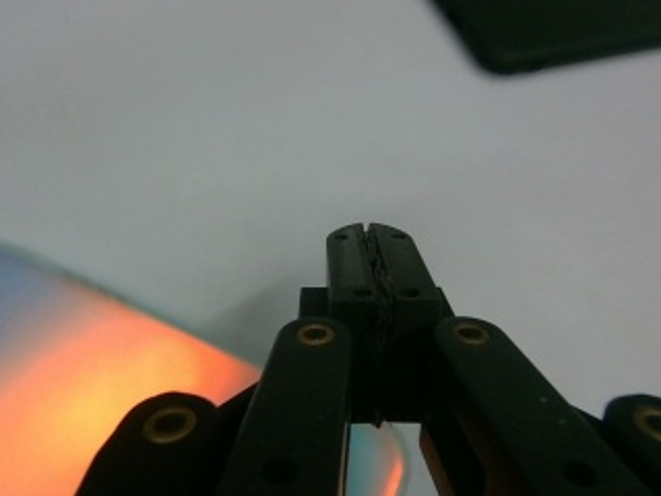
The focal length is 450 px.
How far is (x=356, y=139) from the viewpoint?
17.9 centimetres

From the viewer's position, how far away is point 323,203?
0.533ft

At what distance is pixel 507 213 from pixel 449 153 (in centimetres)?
3.3

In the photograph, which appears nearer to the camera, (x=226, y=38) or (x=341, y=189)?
(x=341, y=189)

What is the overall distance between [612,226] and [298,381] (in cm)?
15.1

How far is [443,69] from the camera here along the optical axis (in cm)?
20.3

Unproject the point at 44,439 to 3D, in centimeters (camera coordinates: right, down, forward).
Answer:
(-7.7, 5.2, 11.9)

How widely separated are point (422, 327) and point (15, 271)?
0.439 feet

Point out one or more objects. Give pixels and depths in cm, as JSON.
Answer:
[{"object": "iridescent phone", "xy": [42, 381], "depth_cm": 12.6}]

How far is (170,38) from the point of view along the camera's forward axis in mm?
204

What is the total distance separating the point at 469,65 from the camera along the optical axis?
0.205 metres

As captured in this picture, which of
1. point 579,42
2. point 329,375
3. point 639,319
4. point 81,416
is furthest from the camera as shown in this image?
point 579,42

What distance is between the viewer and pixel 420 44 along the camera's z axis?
0.692 feet

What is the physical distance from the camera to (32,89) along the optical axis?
18.3 cm

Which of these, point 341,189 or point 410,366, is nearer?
point 410,366

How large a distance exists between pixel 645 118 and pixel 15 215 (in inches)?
9.94

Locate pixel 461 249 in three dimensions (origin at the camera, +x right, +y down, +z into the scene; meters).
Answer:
(0.045, 0.000, 0.156)

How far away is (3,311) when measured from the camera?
13.6 centimetres
